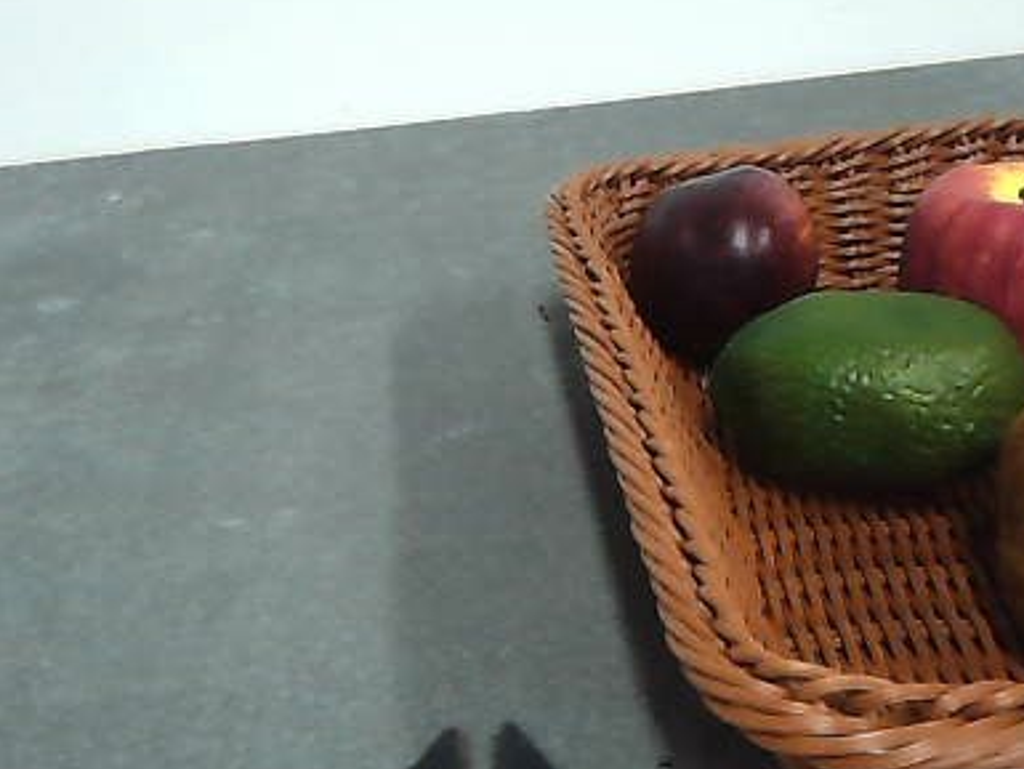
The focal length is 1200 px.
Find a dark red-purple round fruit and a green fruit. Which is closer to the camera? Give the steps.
Dark red-purple round fruit: at (724, 246), depth ≈ 37.7 cm
Green fruit: at (855, 389), depth ≈ 30.8 cm
Comparison: 30.8 < 37.7
Closer: green fruit
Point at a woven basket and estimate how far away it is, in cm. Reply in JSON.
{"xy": [839, 629], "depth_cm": 29.2}
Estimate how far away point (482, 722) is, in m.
0.293
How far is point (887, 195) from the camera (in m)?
0.438
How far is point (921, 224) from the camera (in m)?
0.352
